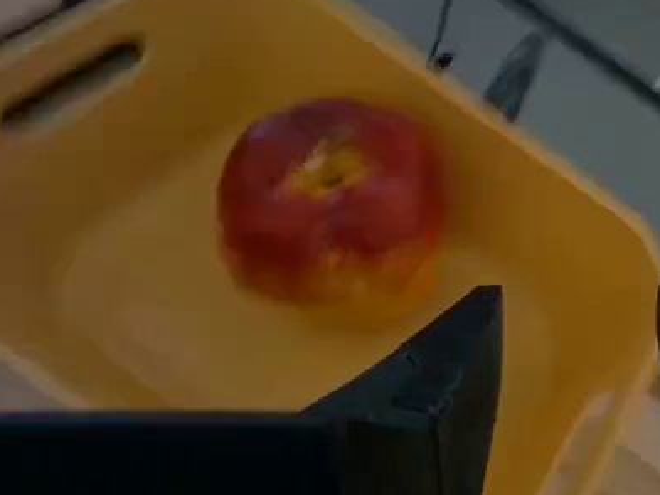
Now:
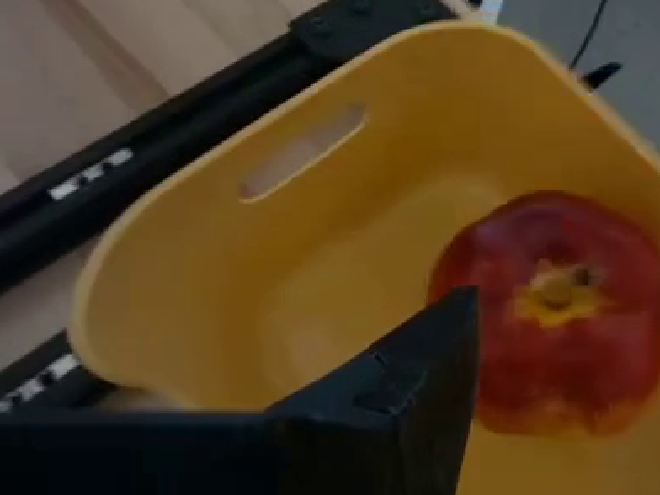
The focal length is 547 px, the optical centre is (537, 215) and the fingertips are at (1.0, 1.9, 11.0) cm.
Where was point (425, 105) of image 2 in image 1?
[208, 48]
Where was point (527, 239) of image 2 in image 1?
[299, 131]
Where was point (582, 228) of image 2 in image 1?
[348, 117]
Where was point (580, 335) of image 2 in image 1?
[349, 200]
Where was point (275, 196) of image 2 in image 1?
[52, 135]
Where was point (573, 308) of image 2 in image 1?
[344, 182]
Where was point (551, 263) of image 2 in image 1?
[323, 148]
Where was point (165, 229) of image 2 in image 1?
out of view
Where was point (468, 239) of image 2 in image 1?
[245, 138]
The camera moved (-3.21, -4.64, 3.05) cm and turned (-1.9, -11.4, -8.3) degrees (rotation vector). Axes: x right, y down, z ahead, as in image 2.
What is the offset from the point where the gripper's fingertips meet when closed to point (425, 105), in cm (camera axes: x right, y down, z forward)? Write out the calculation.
Same point in image 1: (208, 48)
Lens distortion: small
Without the rotation = (208, 48) rotated by (1.9, 11.4, 8.3) degrees = (365, 8)
Parallax in y = 8 - 105 = -97 px
Pixels from centre = 8 - 215 = -207 px
Depth = (focal length * move down - pixels from centre * move ahead) / parallax = (547 * (-4.64) - (-207) * 3.05) / (-97) = (-2538.08 - (-631.35)) / (-97) = -1906.73 / (-97) = 19.7 cm
Right of the camera = (x - centre x) * depth / focal length = (425 - 537) * 19.7 / 547 = -4.0 cm
Down from the camera = (y - centre y) * depth / focal length = (105 - 215) * 19.7 / 547 = -4.0 cm
From the fingertips = (right, down, depth) - fingertips = (-4.0, -4.0, 19.7) - (1.0, 1.9, 11.0) = (-5.0, -5.9, 8.7) cm
If I closed now, would that point be between the fingertips? no
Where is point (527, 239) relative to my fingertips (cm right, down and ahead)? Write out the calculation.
Same point in image 1: (299, 131)
Lens distortion: small
Without the rotation = (299, 131) rotated by (1.9, 11.4, 8.3) degrees = (433, 94)
Parallax in y = 94 - 239 = -145 px
Pixels from centre = 94 - 215 = -121 px
Depth = (focal length * move down - pixels from centre * move ahead) / parallax = (547 * (-4.64) - (-121) * 3.05) / (-145) = (-2538.08 - (-369.05)) / (-145) = -2169.03 / (-145) = 15.0 cm
Right of the camera = (x - centre x) * depth / focal length = (527 - 537) * 15.0 / 547 = -0.3 cm
Down from the camera = (y - centre y) * depth / focal length = (239 - 215) * 15.0 / 547 = 0.7 cm
From the fingertips = (right, down, depth) - fingertips = (-0.3, 0.7, 15.0) - (1.0, 1.9, 11.0) = (-1.3, -1.2, 4.0) cm
If I closed now, would that point be between the fingertips? no
